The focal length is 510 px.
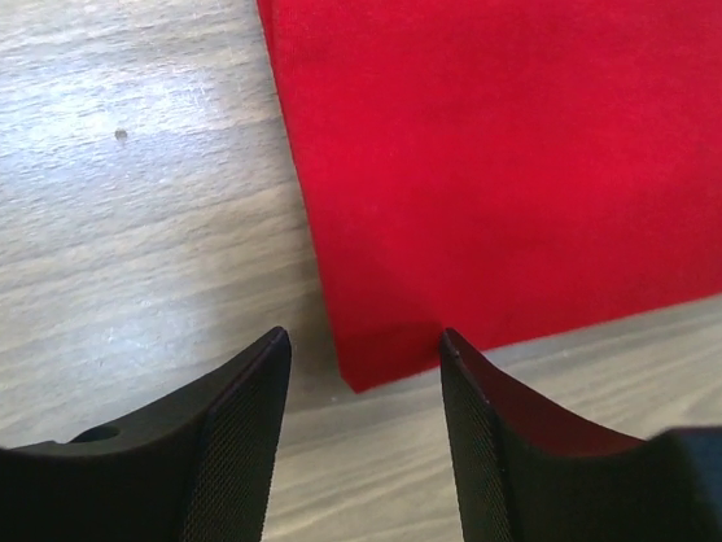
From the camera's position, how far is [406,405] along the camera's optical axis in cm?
17.2

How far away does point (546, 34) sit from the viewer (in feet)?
0.443

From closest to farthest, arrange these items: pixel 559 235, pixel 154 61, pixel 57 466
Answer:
pixel 57 466, pixel 154 61, pixel 559 235

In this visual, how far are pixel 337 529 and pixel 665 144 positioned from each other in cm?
17.0

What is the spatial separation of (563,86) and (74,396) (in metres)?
0.169

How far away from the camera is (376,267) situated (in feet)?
0.480

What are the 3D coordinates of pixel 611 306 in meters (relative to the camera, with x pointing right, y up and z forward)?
(0.082, -0.012, 0.162)

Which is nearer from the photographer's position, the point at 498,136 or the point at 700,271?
the point at 498,136

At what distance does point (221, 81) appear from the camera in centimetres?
13.5

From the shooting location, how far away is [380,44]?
13.0 cm

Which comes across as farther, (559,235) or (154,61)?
(559,235)

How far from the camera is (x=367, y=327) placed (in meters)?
0.152

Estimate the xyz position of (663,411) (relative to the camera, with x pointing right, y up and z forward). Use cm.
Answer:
(11.8, -5.5, 19.0)

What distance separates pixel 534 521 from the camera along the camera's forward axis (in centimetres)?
5.6

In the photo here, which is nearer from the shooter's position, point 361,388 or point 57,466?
point 57,466

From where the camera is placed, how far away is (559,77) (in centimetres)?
13.9

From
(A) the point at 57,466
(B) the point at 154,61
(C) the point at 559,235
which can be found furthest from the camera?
(C) the point at 559,235

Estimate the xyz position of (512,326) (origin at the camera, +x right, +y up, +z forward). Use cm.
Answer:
(4.8, -1.7, 15.9)

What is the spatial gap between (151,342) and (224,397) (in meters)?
0.070

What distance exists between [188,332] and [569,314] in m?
0.119

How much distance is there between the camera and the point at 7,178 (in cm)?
13.4

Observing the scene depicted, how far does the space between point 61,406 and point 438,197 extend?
0.420ft

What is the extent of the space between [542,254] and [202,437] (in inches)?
4.44
